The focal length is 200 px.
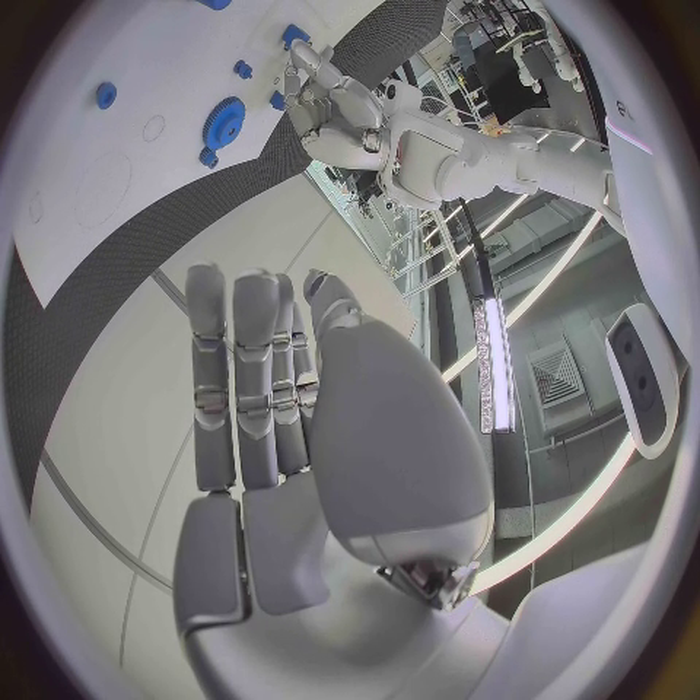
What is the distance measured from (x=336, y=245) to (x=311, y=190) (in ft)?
1.29

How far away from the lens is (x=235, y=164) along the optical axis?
0.859 feet

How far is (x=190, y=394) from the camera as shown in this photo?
3.239 ft

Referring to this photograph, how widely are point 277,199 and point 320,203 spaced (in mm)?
323

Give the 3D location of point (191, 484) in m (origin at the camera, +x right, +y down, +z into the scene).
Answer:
(-0.953, 0.671, 0.910)

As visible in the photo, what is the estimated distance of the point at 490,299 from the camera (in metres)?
0.57

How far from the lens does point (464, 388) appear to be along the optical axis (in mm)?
2465

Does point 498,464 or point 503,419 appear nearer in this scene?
point 503,419

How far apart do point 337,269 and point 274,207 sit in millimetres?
588

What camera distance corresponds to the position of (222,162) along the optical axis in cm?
22.6

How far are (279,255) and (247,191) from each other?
2.976 ft

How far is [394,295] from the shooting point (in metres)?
1.67

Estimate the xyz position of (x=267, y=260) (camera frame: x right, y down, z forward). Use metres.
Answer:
(-0.517, -0.489, 1.223)

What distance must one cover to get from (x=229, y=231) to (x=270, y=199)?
1.083 feet

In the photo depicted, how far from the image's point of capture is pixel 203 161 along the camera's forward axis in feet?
0.57

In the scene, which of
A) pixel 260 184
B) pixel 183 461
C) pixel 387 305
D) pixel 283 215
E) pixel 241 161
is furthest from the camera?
pixel 387 305

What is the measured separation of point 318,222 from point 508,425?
1478mm

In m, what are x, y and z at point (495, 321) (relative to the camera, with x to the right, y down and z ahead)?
(0.507, -0.079, 0.549)

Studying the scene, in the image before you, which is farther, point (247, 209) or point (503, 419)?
point (247, 209)

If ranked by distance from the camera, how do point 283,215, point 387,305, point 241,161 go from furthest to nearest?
point 387,305 → point 283,215 → point 241,161

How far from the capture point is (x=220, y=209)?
13.78 inches

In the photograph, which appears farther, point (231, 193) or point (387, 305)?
point (387, 305)

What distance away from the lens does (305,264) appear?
1.38 meters
